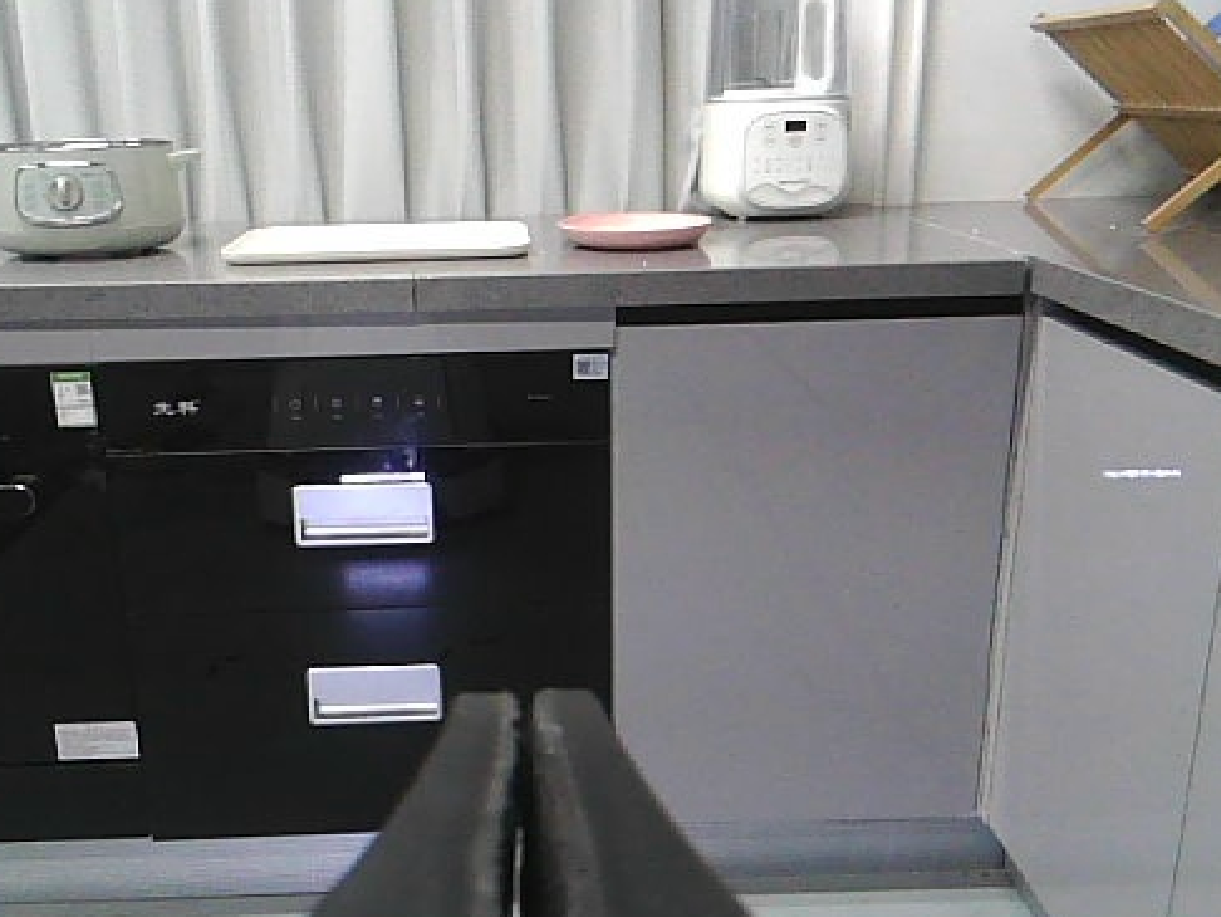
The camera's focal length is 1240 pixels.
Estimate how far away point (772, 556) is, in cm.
148.9
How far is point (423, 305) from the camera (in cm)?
137.5
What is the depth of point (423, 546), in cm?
147.9
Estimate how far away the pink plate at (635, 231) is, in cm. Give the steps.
Physical size ~ 16.9 cm
Edges: (566, 231), (704, 231)
Size in pixels = 704 - 566 = 138 px
Distance = focal length * physical size / size in pixels = 1240 * 16.9 / 138 = 151.9 cm
